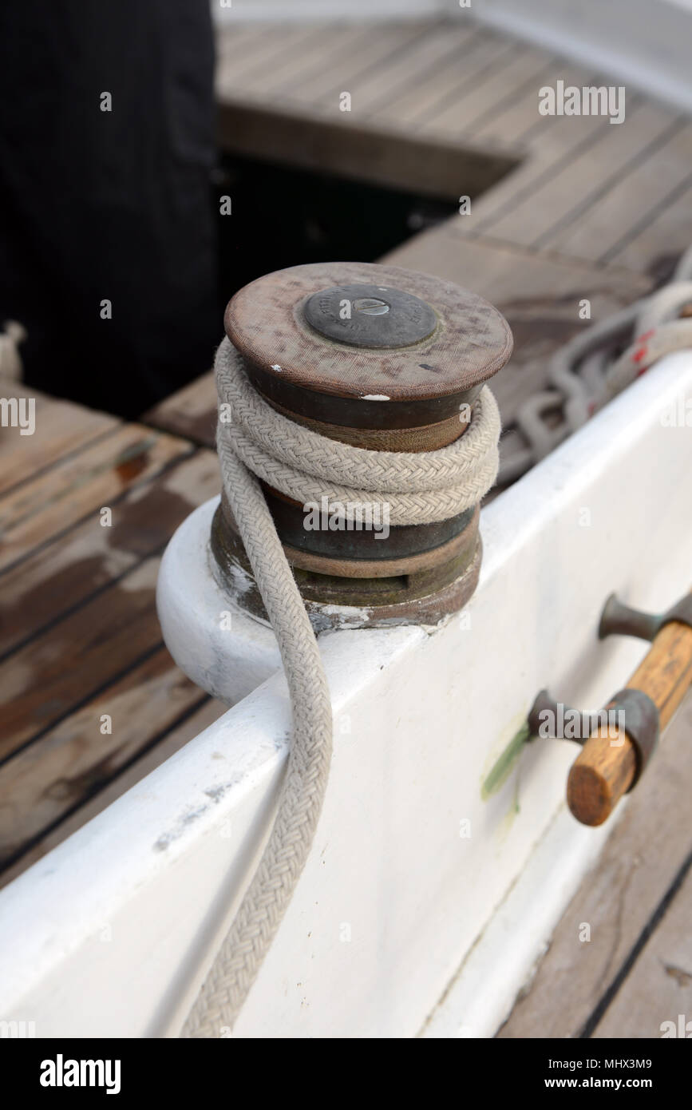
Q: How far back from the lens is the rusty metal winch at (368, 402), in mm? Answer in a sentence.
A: In this image, the depth of the rusty metal winch at (368, 402) is roughly 672 mm.
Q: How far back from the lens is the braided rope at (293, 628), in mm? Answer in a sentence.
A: In this image, the depth of the braided rope at (293, 628) is roughly 674 mm.
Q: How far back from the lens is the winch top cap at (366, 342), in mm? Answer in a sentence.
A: In this image, the depth of the winch top cap at (366, 342) is roughly 695 mm.
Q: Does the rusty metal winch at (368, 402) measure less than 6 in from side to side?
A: Yes
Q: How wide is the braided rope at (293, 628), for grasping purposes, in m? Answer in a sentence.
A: The real-world width of the braided rope at (293, 628) is close to 0.018 m.
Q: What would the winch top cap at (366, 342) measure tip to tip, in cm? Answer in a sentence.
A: The true length of the winch top cap at (366, 342), not its pixel size, is 13.0 cm.
